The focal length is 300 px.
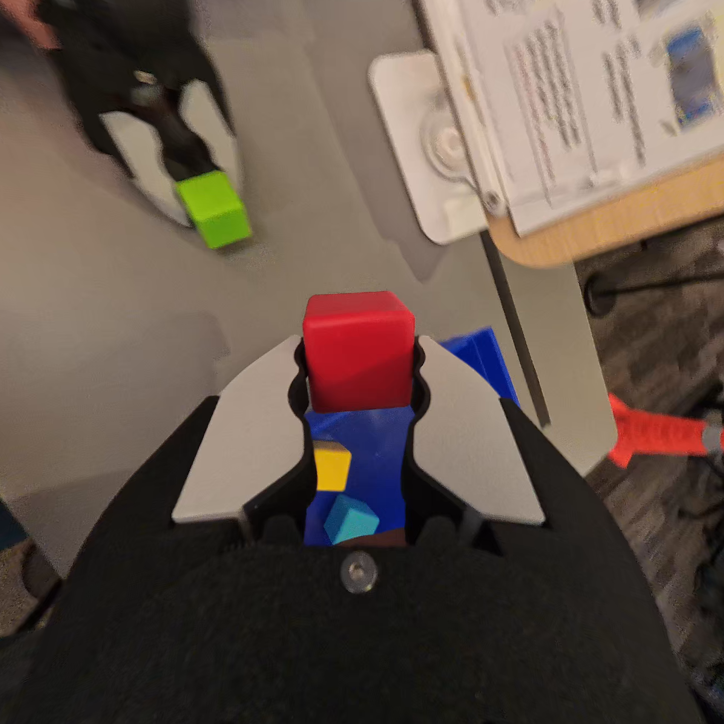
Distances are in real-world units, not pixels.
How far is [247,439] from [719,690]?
165.53 inches

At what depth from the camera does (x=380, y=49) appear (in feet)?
1.194

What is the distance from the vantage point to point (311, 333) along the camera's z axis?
0.360 ft

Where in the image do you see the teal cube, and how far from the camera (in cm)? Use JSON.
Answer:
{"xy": [350, 519], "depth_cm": 32.2}

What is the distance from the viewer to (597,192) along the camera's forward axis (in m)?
0.246

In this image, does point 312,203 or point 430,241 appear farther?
point 430,241

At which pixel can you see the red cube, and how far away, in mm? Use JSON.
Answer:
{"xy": [358, 352], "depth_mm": 115}

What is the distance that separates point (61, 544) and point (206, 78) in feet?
1.313

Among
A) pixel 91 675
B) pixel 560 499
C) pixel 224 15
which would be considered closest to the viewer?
pixel 91 675

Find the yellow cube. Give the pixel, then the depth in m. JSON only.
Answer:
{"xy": [333, 466], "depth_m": 0.313}

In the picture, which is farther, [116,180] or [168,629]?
[116,180]

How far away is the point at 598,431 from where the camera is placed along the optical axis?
55.8 centimetres

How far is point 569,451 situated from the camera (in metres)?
0.528

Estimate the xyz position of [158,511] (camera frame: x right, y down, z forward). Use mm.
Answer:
(-41, 30, 61)

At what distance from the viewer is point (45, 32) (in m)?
0.189

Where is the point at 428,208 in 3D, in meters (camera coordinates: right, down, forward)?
(0.086, -0.199, 0.394)

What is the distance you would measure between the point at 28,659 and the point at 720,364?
139.64 inches

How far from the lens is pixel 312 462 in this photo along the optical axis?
0.072m

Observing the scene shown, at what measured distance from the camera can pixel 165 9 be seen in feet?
0.464

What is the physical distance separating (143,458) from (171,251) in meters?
0.197
